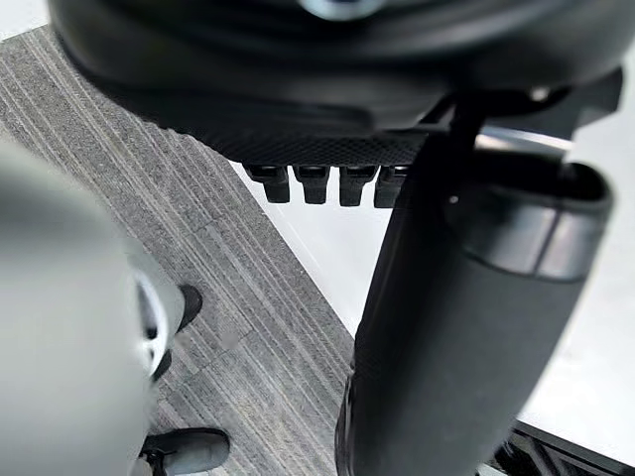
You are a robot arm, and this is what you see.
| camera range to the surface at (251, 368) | 560 millimetres |
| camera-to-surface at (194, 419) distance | 522 millimetres |
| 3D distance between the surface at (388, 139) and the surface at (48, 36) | 759 millimetres |
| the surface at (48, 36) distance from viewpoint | 497 millimetres |
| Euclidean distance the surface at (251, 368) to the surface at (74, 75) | 611 millimetres |
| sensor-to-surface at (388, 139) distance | 63 millimetres |
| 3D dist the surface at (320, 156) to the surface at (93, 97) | 653 millimetres |
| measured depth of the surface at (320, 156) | 78 millimetres |
